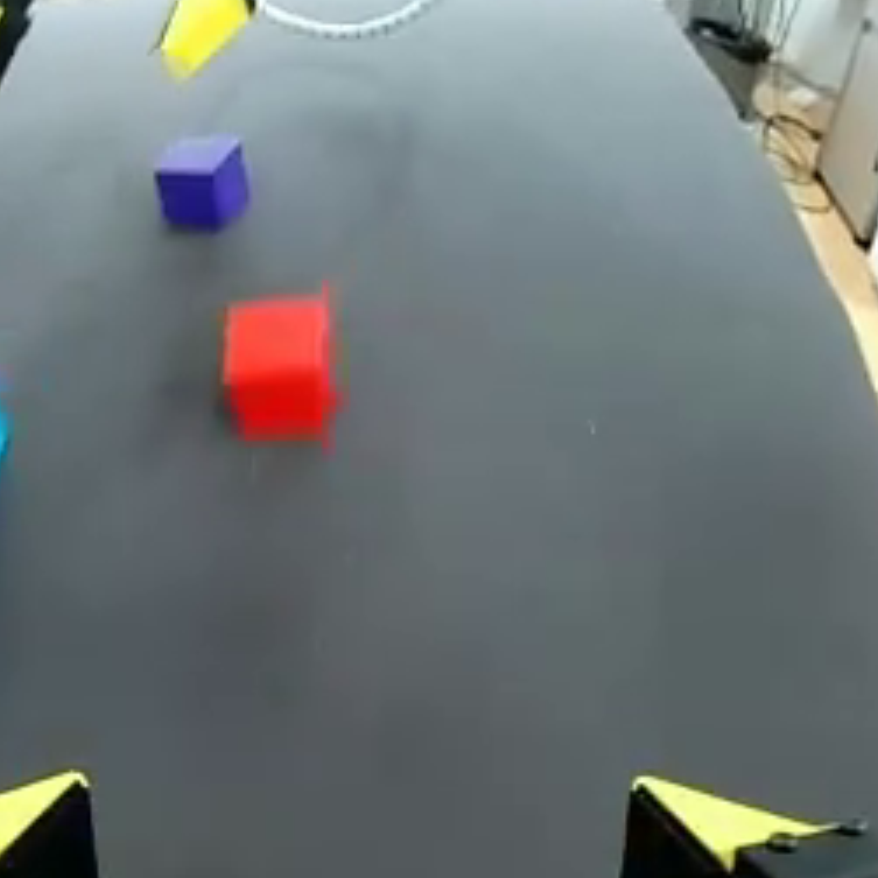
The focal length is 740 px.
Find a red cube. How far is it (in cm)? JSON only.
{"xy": [278, 383], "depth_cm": 21.7}
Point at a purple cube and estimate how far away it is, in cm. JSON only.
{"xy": [201, 173], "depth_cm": 27.6}
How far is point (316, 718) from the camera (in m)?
0.187
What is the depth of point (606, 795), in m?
0.172
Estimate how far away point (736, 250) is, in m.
0.287
